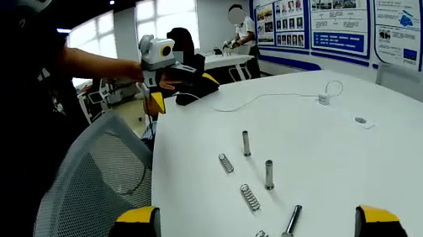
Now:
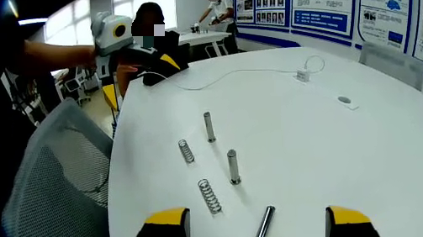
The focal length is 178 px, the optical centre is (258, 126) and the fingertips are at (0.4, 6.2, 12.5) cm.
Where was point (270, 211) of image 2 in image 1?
[298, 209]
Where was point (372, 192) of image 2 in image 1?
[387, 196]
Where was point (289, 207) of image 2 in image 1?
[314, 206]
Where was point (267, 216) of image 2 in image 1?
[296, 212]
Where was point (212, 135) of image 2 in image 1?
[248, 151]
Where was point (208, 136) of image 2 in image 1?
[245, 151]
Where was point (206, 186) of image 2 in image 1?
[247, 189]
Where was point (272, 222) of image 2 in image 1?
[300, 217]
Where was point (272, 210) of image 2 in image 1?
[300, 208]
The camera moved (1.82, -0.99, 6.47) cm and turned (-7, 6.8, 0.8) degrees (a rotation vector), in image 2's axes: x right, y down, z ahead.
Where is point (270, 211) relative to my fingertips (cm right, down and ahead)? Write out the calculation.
Same point in image 1: (298, 209)
Lens distortion: too large to triangulate
Depth by eye ≈ 19.9 cm
Right of the camera ≈ 1.5 cm
Down from the camera ≈ 10.4 cm
Offset = (right, down, depth) - fingertips = (1.5, 10.4, 19.9) - (0.4, 6.2, 12.5) = (1.1, 4.2, 7.4) cm
Would closing now pinch that exact spot? no
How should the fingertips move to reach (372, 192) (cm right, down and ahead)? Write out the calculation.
Same point in image 1: (387, 196)
Lens distortion: too large to triangulate
Depth by eye ≈ 21.6 cm
Right of the camera ≈ 17.4 cm
Down from the camera ≈ 10.1 cm
Offset = (right, down, depth) - fingertips = (17.4, 10.1, 21.6) - (0.4, 6.2, 12.5) = (17.0, 3.9, 9.1) cm
Would closing now pinch that exact spot? no
